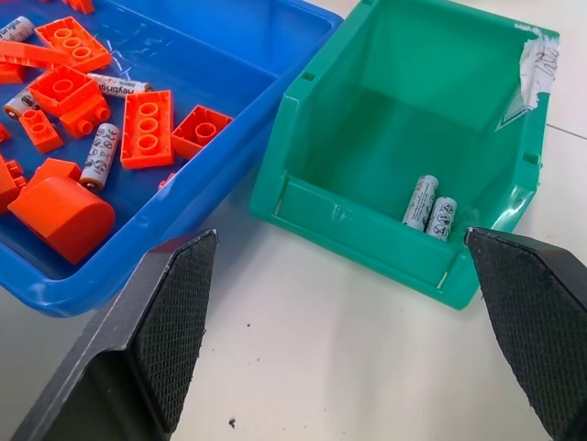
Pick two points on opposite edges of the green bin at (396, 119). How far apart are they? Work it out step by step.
Physical size ≈ 12.8 cm
Edges: (300, 75), (537, 185)
Size in the image = √((537 − 300)² + (185 − 75)²) = 261 px
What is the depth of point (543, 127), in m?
0.190
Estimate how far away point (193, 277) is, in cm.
8.2
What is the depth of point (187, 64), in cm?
28.5
